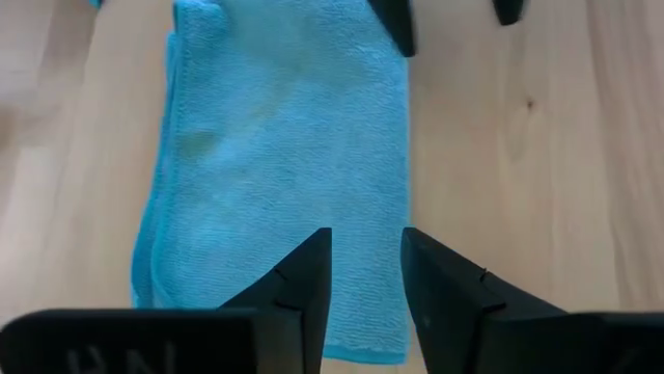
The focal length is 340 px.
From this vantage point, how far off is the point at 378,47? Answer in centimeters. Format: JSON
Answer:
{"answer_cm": 19.1}
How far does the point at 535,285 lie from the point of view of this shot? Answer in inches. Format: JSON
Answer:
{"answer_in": 6.0}
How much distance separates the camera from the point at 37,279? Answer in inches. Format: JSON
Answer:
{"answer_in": 8.7}
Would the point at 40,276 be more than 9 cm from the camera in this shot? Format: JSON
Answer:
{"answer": true}
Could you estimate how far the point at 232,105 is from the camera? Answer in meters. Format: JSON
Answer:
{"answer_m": 0.209}
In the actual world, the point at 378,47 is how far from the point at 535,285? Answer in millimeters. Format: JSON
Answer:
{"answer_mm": 147}
